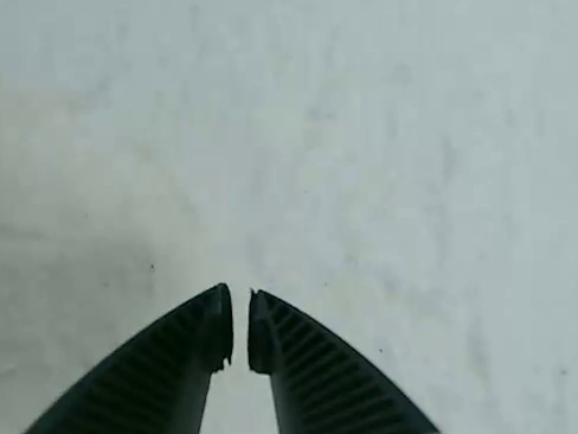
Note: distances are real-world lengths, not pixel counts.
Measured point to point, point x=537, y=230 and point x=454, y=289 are 1.5 inches apart.
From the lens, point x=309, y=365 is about 4.2 inches away.
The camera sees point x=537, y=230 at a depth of 7.5 inches.
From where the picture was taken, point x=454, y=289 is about 7.2 inches away.
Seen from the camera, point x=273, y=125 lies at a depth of 7.6 inches.
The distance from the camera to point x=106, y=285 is 7.0 inches.
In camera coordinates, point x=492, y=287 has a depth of 7.3 inches.
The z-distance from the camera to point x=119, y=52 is 7.6 inches.
